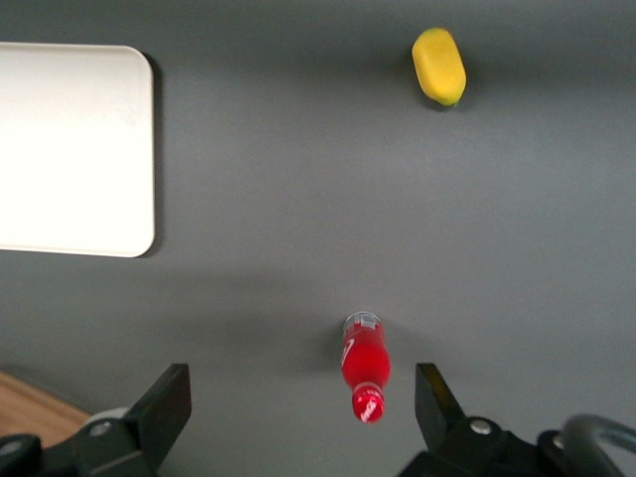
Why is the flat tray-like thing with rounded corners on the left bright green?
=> It's white, not green.
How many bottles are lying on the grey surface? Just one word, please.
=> One
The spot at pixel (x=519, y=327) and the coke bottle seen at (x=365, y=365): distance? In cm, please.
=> 25.0 centimeters
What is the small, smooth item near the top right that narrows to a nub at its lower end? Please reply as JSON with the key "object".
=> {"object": "lemon"}
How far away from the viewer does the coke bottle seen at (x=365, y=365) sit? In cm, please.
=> 37.6 centimeters
